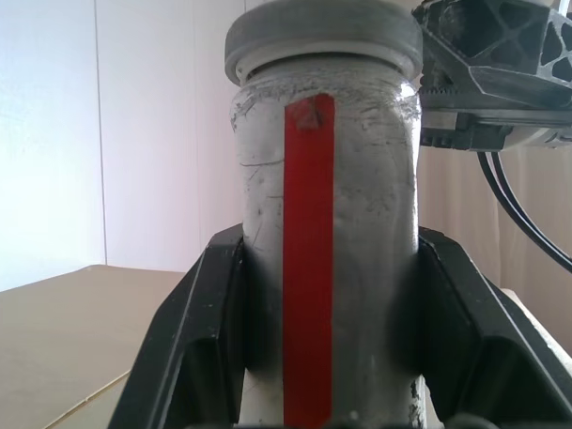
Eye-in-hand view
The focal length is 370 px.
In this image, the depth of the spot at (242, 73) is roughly 76 mm.
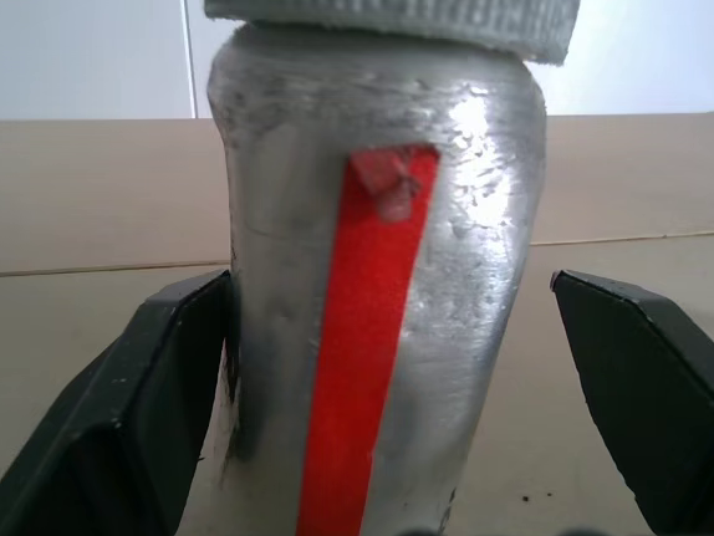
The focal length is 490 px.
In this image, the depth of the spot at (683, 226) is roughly 278 mm.
